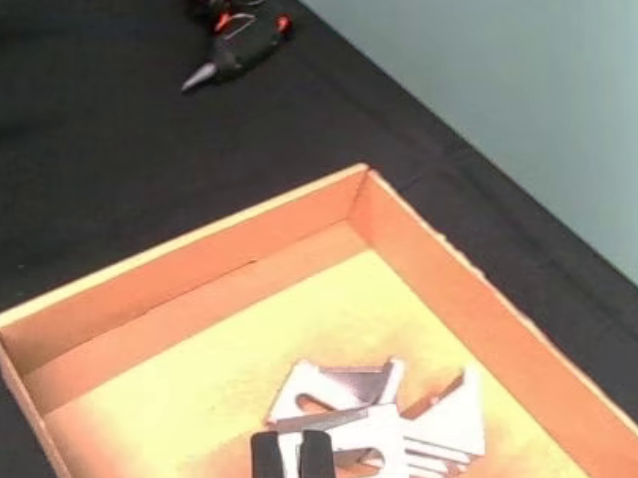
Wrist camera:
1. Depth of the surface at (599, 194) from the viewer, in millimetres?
676
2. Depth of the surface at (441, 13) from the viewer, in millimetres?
734
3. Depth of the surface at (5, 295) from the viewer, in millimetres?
269
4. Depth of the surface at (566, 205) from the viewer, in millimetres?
711
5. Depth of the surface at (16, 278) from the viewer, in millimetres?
276
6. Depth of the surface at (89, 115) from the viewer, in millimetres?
357
